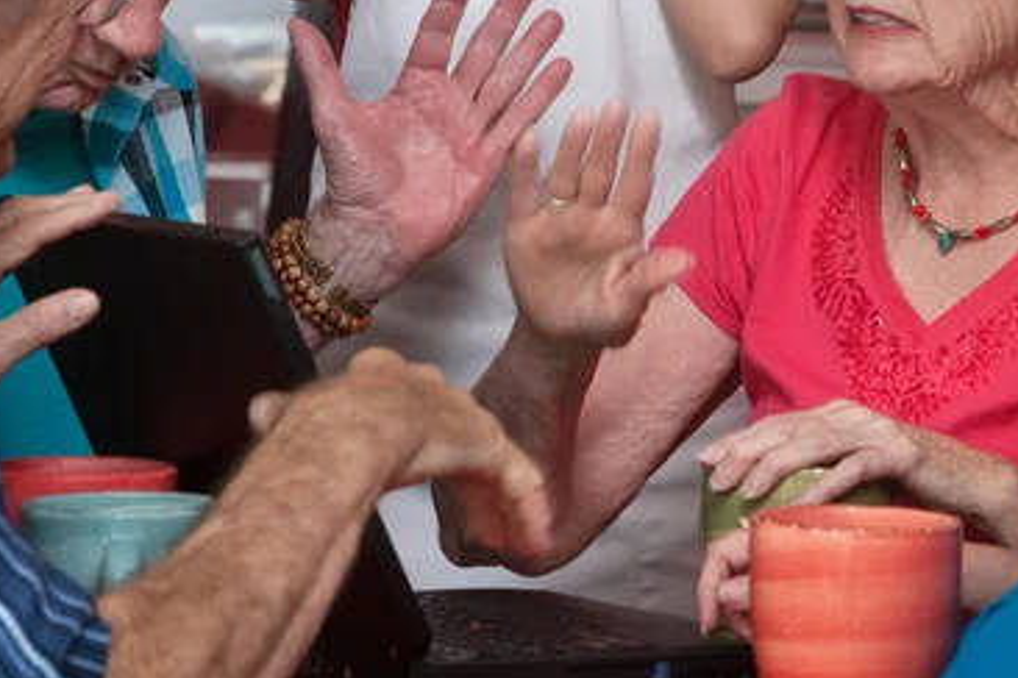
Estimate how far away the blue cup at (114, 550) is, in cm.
182.7
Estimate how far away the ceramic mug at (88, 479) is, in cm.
190.7
